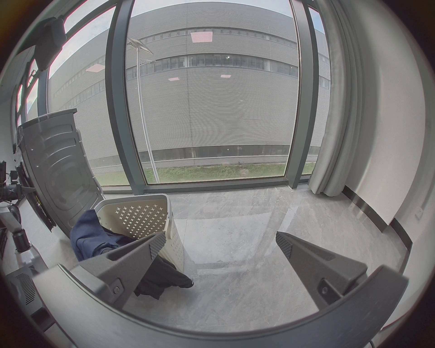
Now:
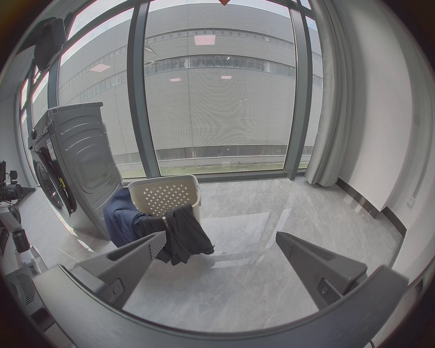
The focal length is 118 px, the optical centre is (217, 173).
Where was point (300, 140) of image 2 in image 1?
[305, 144]
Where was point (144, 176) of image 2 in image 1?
[128, 184]
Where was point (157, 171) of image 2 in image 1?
[143, 178]
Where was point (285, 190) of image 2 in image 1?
[286, 202]
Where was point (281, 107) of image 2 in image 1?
[283, 107]
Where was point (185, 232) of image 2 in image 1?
[150, 271]
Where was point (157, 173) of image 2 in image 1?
[143, 181]
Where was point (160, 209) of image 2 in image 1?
[136, 228]
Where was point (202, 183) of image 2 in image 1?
[192, 193]
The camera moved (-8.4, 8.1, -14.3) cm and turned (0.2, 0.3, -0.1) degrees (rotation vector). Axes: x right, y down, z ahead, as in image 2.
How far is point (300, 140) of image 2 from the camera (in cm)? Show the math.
In image 1: (305, 144)
Lens distortion: too large to triangulate
Estimated depth ≈ 97.1 cm
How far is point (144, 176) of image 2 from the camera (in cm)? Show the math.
In image 1: (128, 184)
Lens distortion: too large to triangulate
Estimated depth ≈ 118.3 cm
